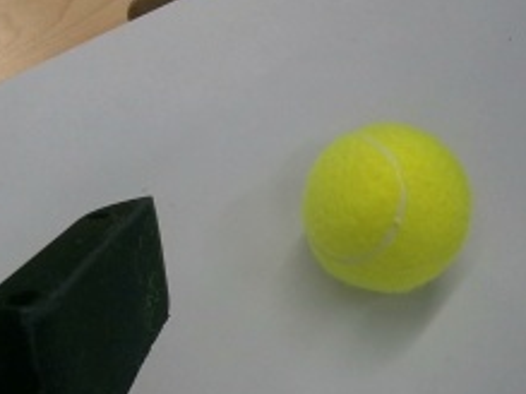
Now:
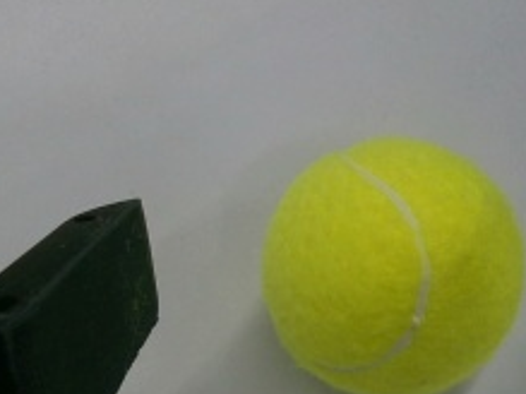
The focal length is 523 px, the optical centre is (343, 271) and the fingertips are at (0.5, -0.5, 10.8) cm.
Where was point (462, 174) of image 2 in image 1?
[426, 139]
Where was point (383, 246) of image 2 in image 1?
[378, 176]
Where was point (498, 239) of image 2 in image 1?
[448, 176]
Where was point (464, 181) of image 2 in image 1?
[427, 142]
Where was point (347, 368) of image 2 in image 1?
[356, 258]
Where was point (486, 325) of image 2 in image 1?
[443, 228]
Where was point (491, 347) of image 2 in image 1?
[449, 246]
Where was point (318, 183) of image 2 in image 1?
[338, 146]
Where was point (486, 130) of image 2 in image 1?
[458, 136]
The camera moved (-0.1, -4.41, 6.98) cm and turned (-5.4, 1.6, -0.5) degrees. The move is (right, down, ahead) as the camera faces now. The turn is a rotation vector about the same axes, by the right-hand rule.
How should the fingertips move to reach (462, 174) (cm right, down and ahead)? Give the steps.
Match in image 1: (426, 139)
Lens distortion: small
With the camera's turn undone = (426, 139) rotated by (5.4, -1.6, 0.5) degrees = (415, 86)
Shift in y = 86 - 174 = -88 px
Pixels from centre = 86 - 271 = -185 px
Depth = (focal length · move down - pixels from centre · move ahead) / shift = (523 · (-4.41) - (-185) · 6.98) / (-88) = (-2306.43 - (-1291.3)) / (-88) = -1015.13 / (-88) = 11.5 cm
Right of the camera = (x - centre x) · depth / focal length = (462 - 343) · 11.5 / 523 = 2.6 cm
Down from the camera = (y - centre y) · depth / focal length = (174 - 271) · 11.5 / 523 = -2.1 cm
Offset = (right, down, depth) - fingertips = (2.6, -2.1, 11.5) - (0.5, -0.5, 10.8) = (2.1, -1.6, 0.7) cm
Would the fingertips close on that exact spot? maybe
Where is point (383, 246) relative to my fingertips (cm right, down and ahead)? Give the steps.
Match in image 1: (378, 176)
Lens distortion: small
With the camera's turn undone = (378, 176) rotated by (5.4, -1.6, 0.5) degrees = (365, 124)
Shift in y = 124 - 246 = -122 px
Pixels from centre = 124 - 271 = -147 px
Depth = (focal length · move down - pixels from centre · move ahead) / shift = (523 · (-4.41) - (-147) · 6.98) / (-122) = (-2306.43 - (-1026.06)) / (-122) = -1280.37 / (-122) = 10.5 cm
Right of the camera = (x - centre x) · depth / focal length = (383 - 343) · 10.5 / 523 = 0.8 cm
Down from the camera = (y - centre y) · depth / focal length = (246 - 271) · 10.5 / 523 = -0.5 cm
Offset = (right, down, depth) - fingertips = (0.8, -0.5, 10.5) - (0.5, -0.5, 10.8) = (0.3, 0.0, -0.3) cm
Would the fingertips close on that exact spot? yes
